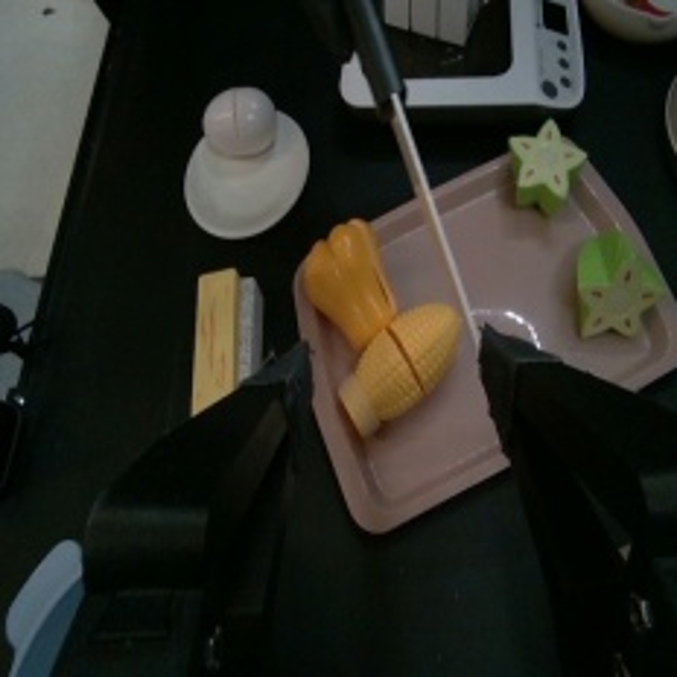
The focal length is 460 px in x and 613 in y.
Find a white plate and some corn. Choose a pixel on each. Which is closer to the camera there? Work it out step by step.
White plate: pixel (229, 182), depth ≈ 34.4 cm
Corn: pixel (404, 369), depth ≈ 24.5 cm
Comparison: 24.5 < 34.4
Closer: corn
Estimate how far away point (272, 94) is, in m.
0.382
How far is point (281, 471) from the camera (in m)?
0.117
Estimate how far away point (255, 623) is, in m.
0.099
